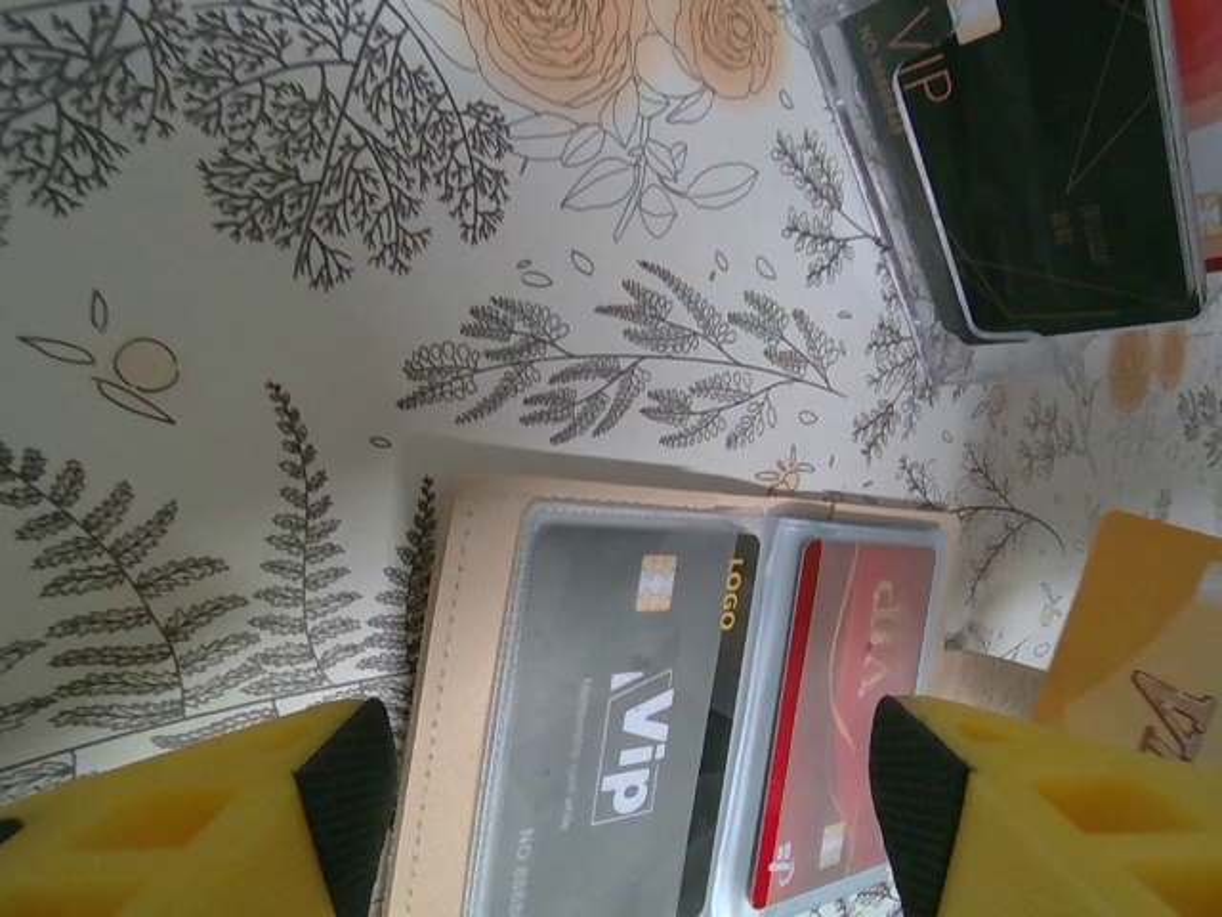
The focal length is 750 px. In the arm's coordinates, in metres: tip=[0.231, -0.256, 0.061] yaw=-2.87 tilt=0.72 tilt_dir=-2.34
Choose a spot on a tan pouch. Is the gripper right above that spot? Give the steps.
Tan pouch: at (461, 652)
Where the gripper would land: (473, 635)
Offset right in the picture ≈ -0.003 m
Offset up in the picture ≈ -0.002 m
Picture right, in the arm's axes = (cos(yaw), sin(yaw)) = (cos(-2.87), sin(-2.87)) = (-0.963, -0.268)
Picture up, in the arm's axes = (-sin(yaw), cos(yaw)) = (0.268, -0.963)
Move = offset right × picture right + offset up × picture up = -0.003 × (-0.963, -0.268) + (-0.002) × (0.268, -0.963) = (0.002, 0.003) m
Target = tip + move = (0.231, -0.256) + (0.002, 0.003) = (0.233, -0.253) m
Distance to move = √(0.002² + 0.003²) = 0.004 m
Lined up (within 0.02 m)? 0.004 < 0.02, so yes
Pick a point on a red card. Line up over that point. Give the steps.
Red card: at (850, 709)
Where the gripper would land: (473, 635)
Offset right in the picture ≈ 0.094 m
Offset up in the picture ≈ -0.039 m
Picture right, in the arm's axes = (cos(yaw), sin(yaw)) = (cos(-2.87), sin(-2.87)) = (-0.963, -0.268)
Picture up, in the arm's axes = (-sin(yaw), cos(yaw)) = (0.268, -0.963)
Move = offset right × picture right + offset up × picture up = 0.094 × (-0.963, -0.268) + (-0.039) × (0.268, -0.963) = (-0.101, 0.012) m
Target = tip + move = (0.231, -0.256) + (-0.101, 0.012) = (0.130, -0.244) m
Distance to move = √((-0.101)² + 0.012²) = 0.102 m
Lined up before the move (within 0.02 m)? 0.102 ≥ 0.02, so no
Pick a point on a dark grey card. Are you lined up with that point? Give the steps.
Dark grey card: at (611, 726)
Where the gripper would land: (473, 635)
Offset right in the picture ≈ 0.023 m
Offset up in the picture ≈ -0.021 m
Picture right, in the arm's axes = (cos(yaw), sin(yaw)) = (cos(-2.87), sin(-2.87)) = (-0.963, -0.268)
Picture up, in the arm's axes = (-sin(yaw), cos(yaw)) = (0.268, -0.963)
Move = offset right × picture right + offset up × picture up = 0.023 × (-0.963, -0.268) + (-0.021) × (0.268, -0.963) = (-0.028, 0.014) m
Target = tip + move = (0.231, -0.256) + (-0.028, 0.014) = (0.203, -0.242) m
Distance to move = √((-0.028)² + 0.014²) = 0.031 m
Lined up (within 0.02 m)? 0.031 ≥ 0.02, so no
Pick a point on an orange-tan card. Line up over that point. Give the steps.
Orange-tan card: at (1146, 612)
Where the gripper would land: (473, 635)
Offset right in the picture ≈ 0.148 m
Offset up in the picture ≈ -0.014 m, ignoring height (the point only appears above the landing spot because of the viewpoint)
Picture right, in the arm's axes = (cos(yaw), sin(yaw)) = (cos(-2.87), sin(-2.87)) = (-0.963, -0.268)
Picture up, in the arm's axes = (-sin(yaw), cos(yaw)) = (0.268, -0.963)
Move = offset right × picture right + offset up × picture up = 0.148 × (-0.963, -0.268) + (-0.014) × (0.268, -0.963) = (-0.146, -0.026) m
Target = tip + move = (0.231, -0.256) + (-0.146, -0.026) = (0.085, -0.282) m
Distance to move = √((-0.146)² + (-0.026)²) = 0.148 m
Lined up before the move (within 0.02 m)? 0.148 ≥ 0.02, so no
